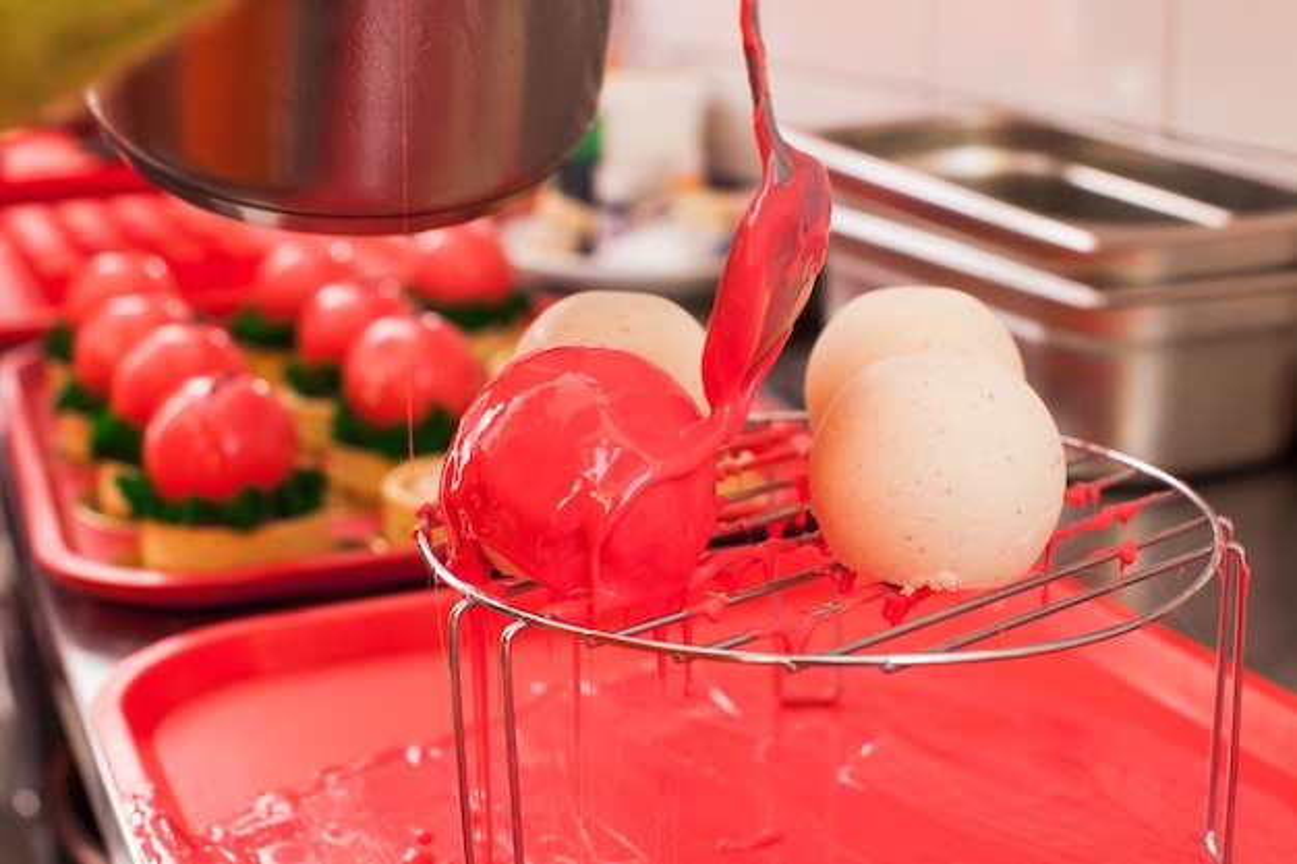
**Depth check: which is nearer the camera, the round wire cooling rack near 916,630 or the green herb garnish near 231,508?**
The round wire cooling rack.

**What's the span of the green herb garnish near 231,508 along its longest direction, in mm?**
About 63 millimetres.

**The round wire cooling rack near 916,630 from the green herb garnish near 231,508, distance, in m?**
About 0.307 metres.

